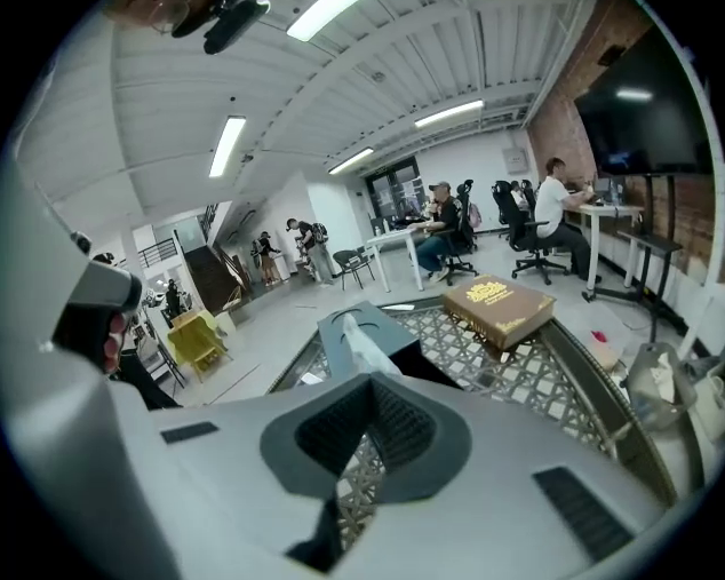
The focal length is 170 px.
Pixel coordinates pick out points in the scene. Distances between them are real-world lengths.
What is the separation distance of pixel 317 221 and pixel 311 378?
12.648 ft

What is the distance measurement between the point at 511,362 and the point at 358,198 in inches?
213.99

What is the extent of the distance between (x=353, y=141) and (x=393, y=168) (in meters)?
1.943

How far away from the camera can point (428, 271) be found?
2.557 meters

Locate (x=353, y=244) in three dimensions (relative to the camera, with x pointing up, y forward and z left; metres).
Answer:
(1.247, 4.592, 0.237)

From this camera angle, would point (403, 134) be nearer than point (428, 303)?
No

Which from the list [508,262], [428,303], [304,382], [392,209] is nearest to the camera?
[304,382]

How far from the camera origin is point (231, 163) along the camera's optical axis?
2.177 meters

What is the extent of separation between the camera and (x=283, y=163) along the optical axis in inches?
113.28

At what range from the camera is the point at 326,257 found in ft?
12.637

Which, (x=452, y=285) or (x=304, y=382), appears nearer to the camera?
(x=304, y=382)

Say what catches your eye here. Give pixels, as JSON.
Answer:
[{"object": "box", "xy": [355, 319]}]

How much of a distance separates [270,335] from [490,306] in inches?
99.25

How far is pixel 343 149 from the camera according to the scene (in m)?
3.233

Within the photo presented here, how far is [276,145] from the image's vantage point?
225.8 centimetres

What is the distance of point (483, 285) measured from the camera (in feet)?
1.216

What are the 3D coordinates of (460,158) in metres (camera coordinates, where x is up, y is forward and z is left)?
(3.378, 3.380, -2.481)

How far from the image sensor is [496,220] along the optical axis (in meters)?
3.562
